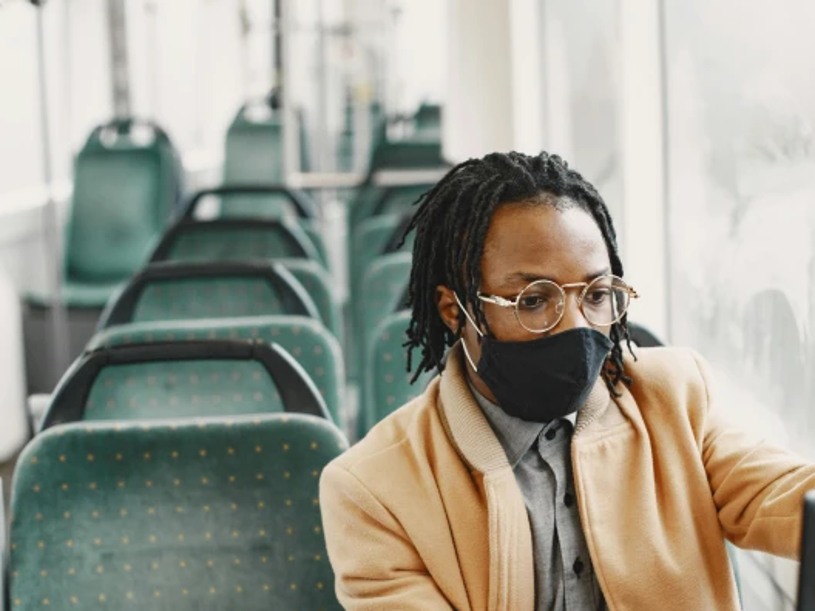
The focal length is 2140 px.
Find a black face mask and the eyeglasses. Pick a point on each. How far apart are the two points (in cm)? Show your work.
Black face mask: at (544, 372), depth ≈ 213.6 cm
Eyeglasses: at (553, 303), depth ≈ 213.6 cm
Offset in the image plane ≈ 7.0 cm
Depth offset = 213.6 − 213.6 = 0.0 cm
Total distance = √(offset in the image plane² + depth offset²) = √(7.0² + 0.0²) = 7.0 cm
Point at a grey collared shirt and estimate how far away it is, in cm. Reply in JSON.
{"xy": [557, 583], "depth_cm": 220.5}
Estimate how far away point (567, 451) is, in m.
2.253
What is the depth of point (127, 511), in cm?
246.5
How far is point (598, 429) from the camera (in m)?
2.244
